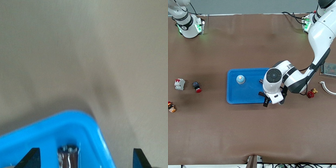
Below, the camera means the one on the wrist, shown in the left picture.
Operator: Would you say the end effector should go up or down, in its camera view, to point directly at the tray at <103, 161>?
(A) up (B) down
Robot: B
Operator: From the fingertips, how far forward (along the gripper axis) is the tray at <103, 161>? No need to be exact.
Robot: 3 cm
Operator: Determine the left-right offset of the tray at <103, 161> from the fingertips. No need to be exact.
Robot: right: 2 cm
